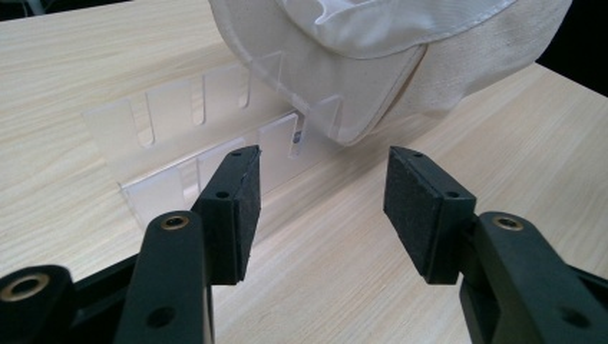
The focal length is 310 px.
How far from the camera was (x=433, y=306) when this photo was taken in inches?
7.75

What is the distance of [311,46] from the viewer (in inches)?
8.57

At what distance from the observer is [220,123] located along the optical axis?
0.242 metres

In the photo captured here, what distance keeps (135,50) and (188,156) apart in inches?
6.80

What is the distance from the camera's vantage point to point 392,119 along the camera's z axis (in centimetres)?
16.4

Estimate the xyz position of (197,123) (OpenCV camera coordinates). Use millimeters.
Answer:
(-79, -36, 231)

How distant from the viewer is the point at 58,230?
7.74 inches

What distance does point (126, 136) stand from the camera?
196 millimetres

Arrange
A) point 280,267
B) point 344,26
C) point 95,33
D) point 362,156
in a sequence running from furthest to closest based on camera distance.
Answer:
point 95,33 → point 362,156 → point 280,267 → point 344,26

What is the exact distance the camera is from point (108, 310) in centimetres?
6.3

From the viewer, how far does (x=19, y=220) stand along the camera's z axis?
19.7 cm

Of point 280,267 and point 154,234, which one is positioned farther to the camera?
point 280,267

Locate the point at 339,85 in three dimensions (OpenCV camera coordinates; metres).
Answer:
(0.024, -0.059, 0.211)

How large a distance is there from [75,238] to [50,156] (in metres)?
0.079

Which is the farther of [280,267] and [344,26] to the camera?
[280,267]

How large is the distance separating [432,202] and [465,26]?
9.1cm

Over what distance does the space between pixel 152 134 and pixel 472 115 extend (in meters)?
0.313
